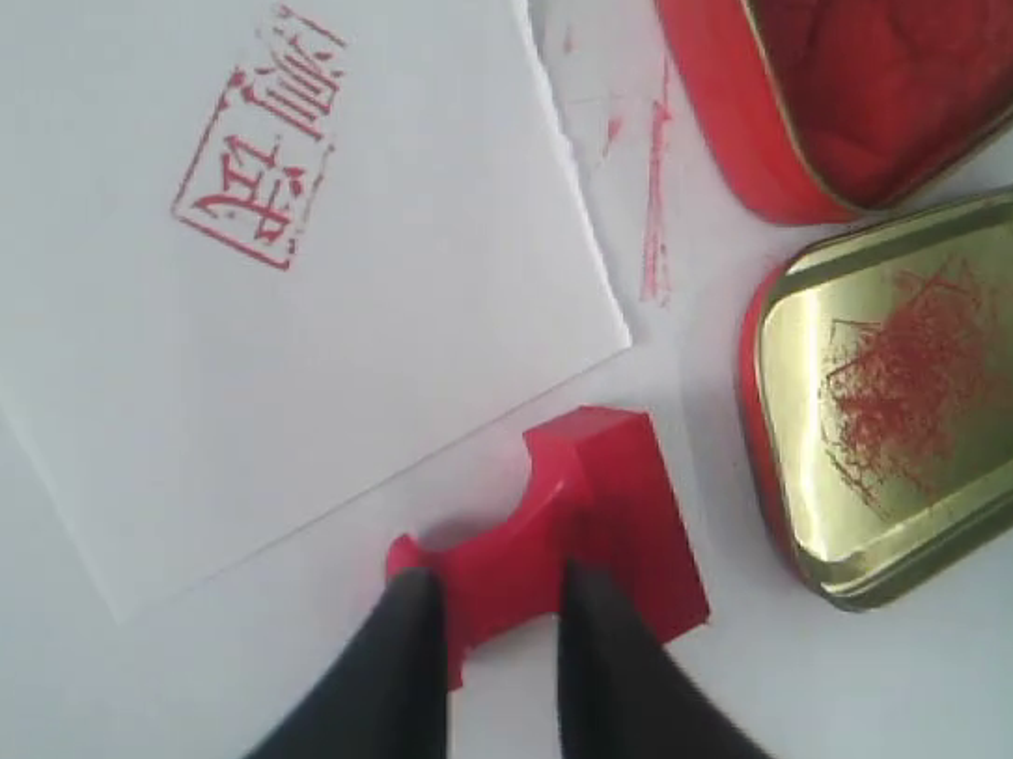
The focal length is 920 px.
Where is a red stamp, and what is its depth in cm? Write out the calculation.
Location: (254, 176)
Opposite edges: (228, 243), (320, 25)
Span in pixels = sqrt((320 - 228)^2 + (243 - 25)^2) = 237 px
Physical span ≈ 4.0 cm
Distance = focal length * physical span / span in pixels = 920 * 4.0 / 237 = 15.5 cm
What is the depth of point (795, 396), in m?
0.207
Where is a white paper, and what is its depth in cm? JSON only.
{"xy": [204, 394], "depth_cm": 14.1}
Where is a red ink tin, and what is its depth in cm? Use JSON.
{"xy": [838, 96], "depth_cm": 20.1}
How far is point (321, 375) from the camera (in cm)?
15.1
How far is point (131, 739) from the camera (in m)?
0.135
